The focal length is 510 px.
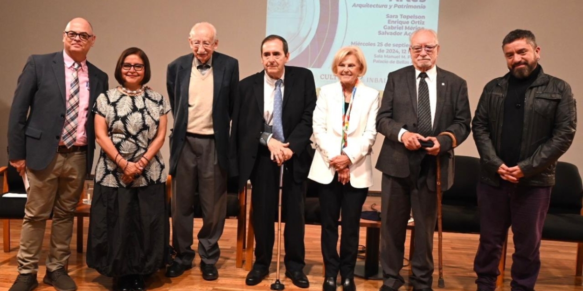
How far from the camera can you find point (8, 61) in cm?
690

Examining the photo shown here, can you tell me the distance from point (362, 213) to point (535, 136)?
128 centimetres

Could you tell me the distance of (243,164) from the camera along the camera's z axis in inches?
133

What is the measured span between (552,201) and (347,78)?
6.62 feet

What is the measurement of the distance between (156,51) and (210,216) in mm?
3725

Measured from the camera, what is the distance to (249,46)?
21.3ft

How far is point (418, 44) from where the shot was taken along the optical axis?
10.1 ft

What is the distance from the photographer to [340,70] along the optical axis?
321 centimetres

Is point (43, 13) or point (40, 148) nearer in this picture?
point (40, 148)

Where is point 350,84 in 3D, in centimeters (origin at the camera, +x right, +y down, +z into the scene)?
(38, -39, 326)

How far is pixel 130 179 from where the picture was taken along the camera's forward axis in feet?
10.2

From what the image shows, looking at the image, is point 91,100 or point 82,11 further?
point 82,11

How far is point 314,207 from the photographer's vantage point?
12.0 feet

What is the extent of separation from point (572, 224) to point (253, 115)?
92.2 inches

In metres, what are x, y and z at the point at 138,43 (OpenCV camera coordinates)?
(-2.00, -1.33, 6.63)

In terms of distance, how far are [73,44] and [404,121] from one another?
2087 millimetres

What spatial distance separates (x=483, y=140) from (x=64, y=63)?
2.64 meters

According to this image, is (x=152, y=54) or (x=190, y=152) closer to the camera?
(x=190, y=152)

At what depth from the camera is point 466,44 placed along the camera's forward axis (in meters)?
6.29

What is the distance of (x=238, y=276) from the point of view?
3.58 metres

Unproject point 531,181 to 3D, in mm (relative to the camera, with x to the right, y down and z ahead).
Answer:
(1432, 214, 3021)
